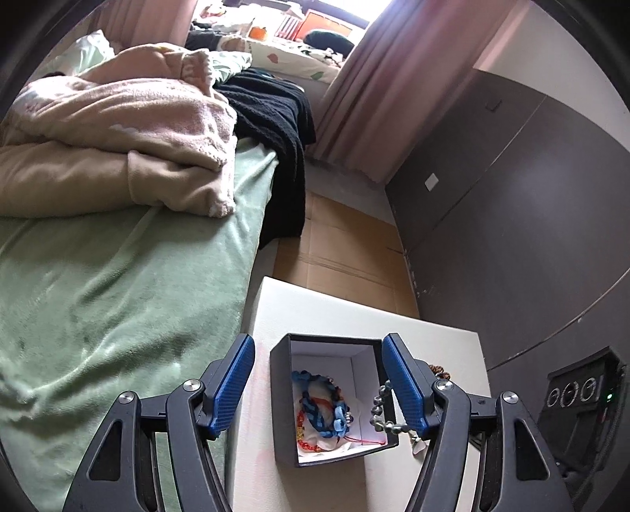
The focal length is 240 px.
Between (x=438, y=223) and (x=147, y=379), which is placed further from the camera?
(x=438, y=223)

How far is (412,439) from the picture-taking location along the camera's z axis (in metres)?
0.238

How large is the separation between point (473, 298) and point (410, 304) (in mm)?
323

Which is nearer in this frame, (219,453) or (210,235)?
(219,453)

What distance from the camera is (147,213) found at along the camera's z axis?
0.248 metres

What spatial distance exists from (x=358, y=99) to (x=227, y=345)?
1.420m

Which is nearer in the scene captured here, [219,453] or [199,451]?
[199,451]

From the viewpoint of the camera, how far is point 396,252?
4.113 feet

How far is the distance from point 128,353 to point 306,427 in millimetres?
184

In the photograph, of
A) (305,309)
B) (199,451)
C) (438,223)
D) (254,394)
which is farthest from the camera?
(438,223)

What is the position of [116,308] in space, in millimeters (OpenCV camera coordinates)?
(-208, 36, 186)

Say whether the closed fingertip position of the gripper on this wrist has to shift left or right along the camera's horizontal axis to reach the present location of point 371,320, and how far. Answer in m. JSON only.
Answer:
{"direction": "right", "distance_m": 0.075}

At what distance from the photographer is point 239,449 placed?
0.552 ft

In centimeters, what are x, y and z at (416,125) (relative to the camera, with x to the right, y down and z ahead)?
(60.4, -90.1, 118.2)

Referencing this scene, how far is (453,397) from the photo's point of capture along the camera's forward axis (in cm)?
6.7

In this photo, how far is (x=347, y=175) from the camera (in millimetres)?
1543

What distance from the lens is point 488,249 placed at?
0.764 m

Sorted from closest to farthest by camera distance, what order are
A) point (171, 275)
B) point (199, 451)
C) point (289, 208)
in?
point (199, 451), point (171, 275), point (289, 208)

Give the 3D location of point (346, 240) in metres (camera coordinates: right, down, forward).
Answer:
(0.140, -0.156, 1.133)

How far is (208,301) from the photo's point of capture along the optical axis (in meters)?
0.243

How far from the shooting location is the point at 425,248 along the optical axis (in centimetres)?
113.3

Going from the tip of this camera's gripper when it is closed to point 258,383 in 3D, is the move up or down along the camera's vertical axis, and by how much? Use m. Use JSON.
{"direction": "down", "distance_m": 0.073}

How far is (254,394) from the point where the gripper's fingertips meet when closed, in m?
0.127

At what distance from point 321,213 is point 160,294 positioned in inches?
40.46

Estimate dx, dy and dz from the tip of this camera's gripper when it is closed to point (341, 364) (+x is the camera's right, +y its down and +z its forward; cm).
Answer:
(2.8, 6.9, 13.4)

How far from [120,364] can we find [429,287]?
44.36 inches

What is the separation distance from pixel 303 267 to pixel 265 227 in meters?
0.229
